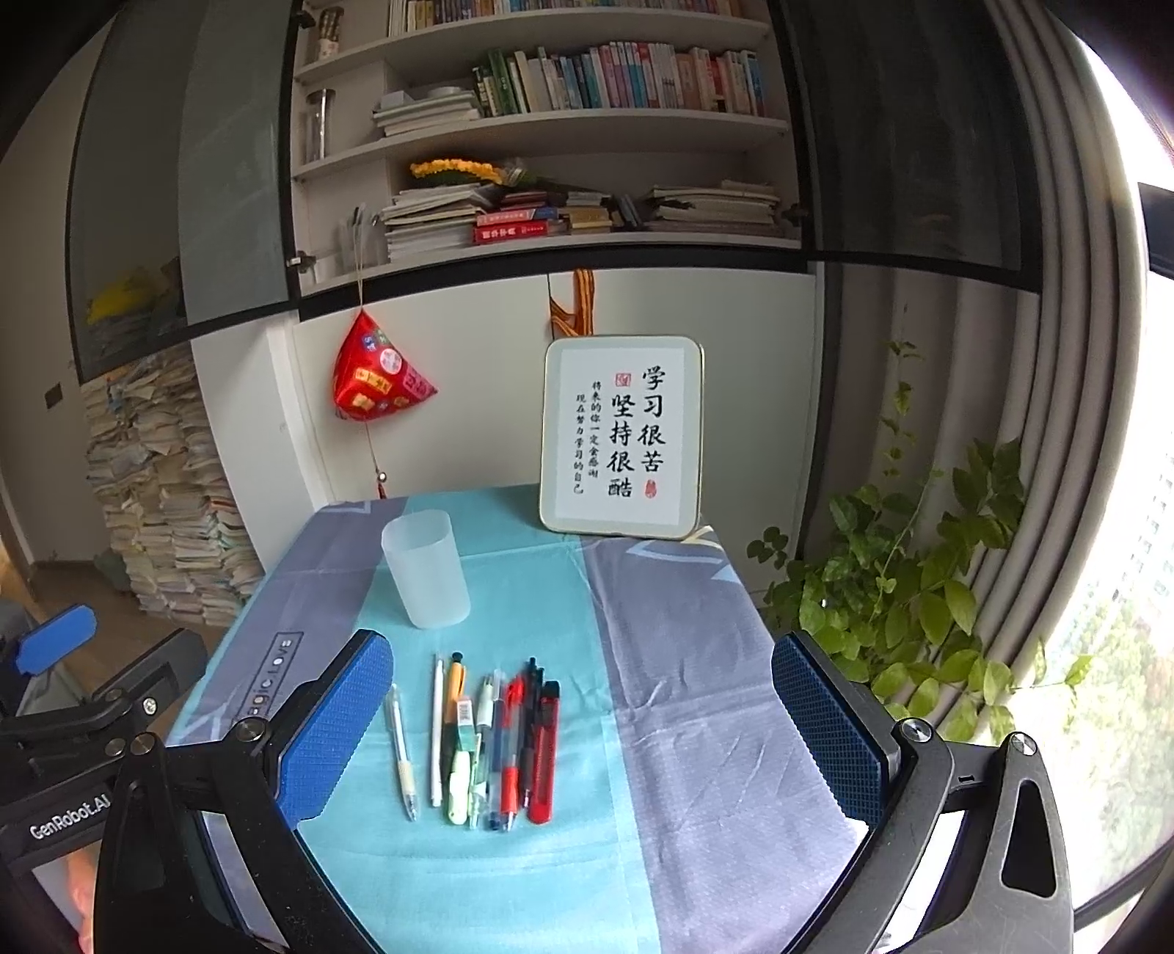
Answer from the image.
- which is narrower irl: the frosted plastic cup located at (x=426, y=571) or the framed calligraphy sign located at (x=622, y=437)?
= frosted plastic cup
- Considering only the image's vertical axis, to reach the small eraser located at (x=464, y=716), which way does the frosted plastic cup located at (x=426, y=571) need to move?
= down
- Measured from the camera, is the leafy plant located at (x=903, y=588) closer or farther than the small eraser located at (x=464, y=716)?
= farther
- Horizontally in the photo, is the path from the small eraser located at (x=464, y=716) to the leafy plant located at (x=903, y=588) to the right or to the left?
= right
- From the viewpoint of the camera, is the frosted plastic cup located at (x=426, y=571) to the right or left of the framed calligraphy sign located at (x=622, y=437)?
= left
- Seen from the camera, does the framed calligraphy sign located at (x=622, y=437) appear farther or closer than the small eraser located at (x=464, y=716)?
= farther
